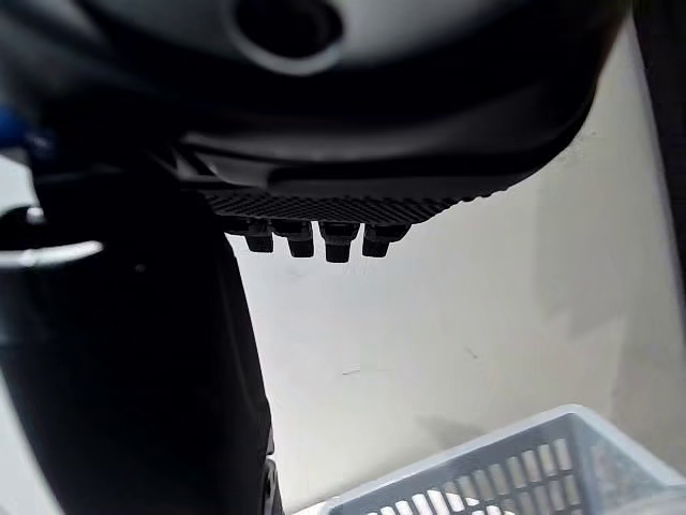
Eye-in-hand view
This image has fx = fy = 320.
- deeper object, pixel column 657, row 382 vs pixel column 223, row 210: pixel column 657, row 382
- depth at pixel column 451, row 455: 28.6 centimetres
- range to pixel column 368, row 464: 57.3 centimetres
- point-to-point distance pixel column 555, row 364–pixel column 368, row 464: 35.7 centimetres
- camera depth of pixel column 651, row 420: 52.5 centimetres
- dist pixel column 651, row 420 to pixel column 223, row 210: 74.6 centimetres
